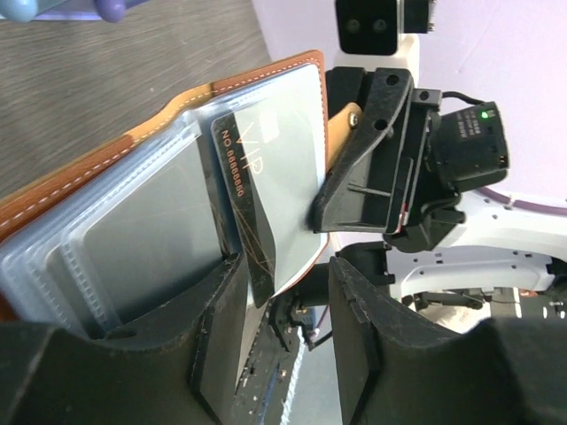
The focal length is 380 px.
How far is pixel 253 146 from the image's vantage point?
136 mm

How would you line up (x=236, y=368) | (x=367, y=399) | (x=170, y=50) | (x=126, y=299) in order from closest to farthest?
(x=367, y=399)
(x=126, y=299)
(x=236, y=368)
(x=170, y=50)

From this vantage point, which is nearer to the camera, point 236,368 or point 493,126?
point 236,368

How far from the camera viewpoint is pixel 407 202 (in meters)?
0.246

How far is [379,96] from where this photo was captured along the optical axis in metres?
0.225

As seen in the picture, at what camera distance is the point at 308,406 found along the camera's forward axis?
55.6 cm

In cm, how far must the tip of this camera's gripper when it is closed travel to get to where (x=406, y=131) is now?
14.5

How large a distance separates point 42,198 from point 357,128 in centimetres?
17.0

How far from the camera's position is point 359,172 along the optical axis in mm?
219

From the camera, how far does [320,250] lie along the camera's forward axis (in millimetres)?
198

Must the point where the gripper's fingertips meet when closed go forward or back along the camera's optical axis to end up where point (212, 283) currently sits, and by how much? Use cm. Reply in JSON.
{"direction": "back", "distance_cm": 4.3}

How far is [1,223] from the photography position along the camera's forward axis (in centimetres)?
7.7

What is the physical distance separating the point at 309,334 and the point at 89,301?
53.5 cm

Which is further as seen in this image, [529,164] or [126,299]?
[529,164]

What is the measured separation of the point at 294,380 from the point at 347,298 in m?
0.484

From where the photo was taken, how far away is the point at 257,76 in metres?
0.134

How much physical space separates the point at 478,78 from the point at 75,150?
2.102 feet

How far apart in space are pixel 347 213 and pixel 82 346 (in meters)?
0.183

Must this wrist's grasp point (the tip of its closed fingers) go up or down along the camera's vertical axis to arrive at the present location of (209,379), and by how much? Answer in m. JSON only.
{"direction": "down", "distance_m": 0.017}

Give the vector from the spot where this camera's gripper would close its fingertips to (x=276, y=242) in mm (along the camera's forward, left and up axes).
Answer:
(13, 3, 6)

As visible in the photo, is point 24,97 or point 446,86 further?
point 446,86

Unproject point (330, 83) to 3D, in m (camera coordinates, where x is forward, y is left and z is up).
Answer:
(0.242, -0.030, 0.082)

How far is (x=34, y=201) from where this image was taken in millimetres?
82

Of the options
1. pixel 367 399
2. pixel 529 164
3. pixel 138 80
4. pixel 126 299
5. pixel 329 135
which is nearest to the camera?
pixel 367 399

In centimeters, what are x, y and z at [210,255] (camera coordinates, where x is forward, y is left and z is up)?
(12.8, 2.4, -1.4)

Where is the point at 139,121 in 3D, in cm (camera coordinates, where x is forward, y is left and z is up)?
(32.8, 12.2, 7.7)

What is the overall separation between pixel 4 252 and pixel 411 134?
0.227 m
